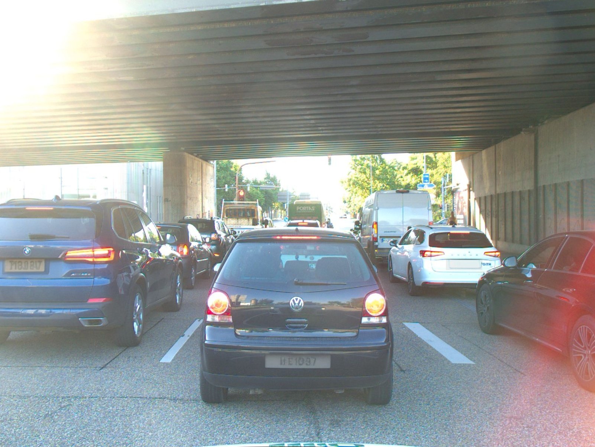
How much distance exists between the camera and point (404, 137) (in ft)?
94.8

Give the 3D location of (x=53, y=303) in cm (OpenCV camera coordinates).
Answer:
(-263, 81, 642)

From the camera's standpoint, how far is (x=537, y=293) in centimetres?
704

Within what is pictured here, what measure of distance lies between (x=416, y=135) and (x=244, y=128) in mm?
8850

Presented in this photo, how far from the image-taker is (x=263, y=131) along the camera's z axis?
84.0 feet

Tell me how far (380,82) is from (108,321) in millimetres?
11900

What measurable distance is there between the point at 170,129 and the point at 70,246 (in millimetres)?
18457

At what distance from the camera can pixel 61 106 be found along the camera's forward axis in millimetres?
19041

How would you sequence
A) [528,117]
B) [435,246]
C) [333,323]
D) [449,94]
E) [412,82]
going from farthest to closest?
[528,117]
[449,94]
[412,82]
[435,246]
[333,323]

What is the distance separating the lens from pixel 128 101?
1855 cm

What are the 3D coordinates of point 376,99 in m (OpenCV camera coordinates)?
(2.51, -3.74, 19.02)

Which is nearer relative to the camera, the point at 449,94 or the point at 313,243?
the point at 313,243

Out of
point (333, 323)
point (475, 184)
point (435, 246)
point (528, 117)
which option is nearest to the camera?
point (333, 323)

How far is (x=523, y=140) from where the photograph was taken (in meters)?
23.6

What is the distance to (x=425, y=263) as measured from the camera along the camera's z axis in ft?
40.3

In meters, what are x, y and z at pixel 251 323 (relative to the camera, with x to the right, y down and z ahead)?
(-0.36, 0.73, 4.60)

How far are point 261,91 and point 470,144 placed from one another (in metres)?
17.5

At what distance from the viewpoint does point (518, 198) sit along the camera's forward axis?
79.5ft

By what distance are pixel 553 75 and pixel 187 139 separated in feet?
54.8

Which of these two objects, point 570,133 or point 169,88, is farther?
point 570,133

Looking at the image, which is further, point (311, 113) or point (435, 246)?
point (311, 113)

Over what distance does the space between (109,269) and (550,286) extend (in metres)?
4.91

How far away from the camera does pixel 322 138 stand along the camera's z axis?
2968cm
